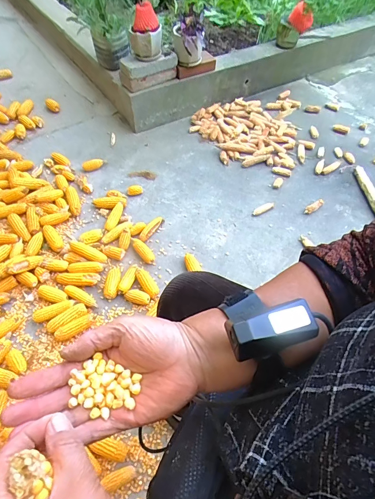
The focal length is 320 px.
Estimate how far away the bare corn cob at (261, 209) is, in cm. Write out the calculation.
Edge pixels: (251, 215), (274, 204)
Physical size ~ 10.1 cm
Size in pixels = sqrt((274 - 251)**2 + (215 - 204)**2) = 25 px
Depth = focal length * physical size / size in pixels = 320 * 10.1 / 25 = 129.3 cm
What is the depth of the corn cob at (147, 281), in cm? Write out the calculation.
Edge pixels: (136, 269), (157, 295)
Physical size ~ 11.7 cm
Size in pixels = sqrt((157 - 136)**2 + (295 - 269)**2) = 33 px
Depth = focal length * physical size / size in pixels = 320 * 11.7 / 33 = 113.5 cm
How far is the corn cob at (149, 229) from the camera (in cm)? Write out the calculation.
Edge pixels: (161, 217), (140, 240)
Physical size ~ 11.9 cm
Size in pixels = sqrt((161 - 140)**2 + (240 - 217)**2) = 31 px
Depth = focal length * physical size / size in pixels = 320 * 11.9 / 31 = 122.8 cm
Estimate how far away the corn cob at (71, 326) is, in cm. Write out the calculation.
Edge pixels: (54, 339), (92, 318)
Physical size ~ 13.4 cm
Size in pixels = sqrt((92 - 54)**2 + (339 - 318)**2) = 43 px
Depth = focal length * physical size / size in pixels = 320 * 13.4 / 43 = 99.7 cm
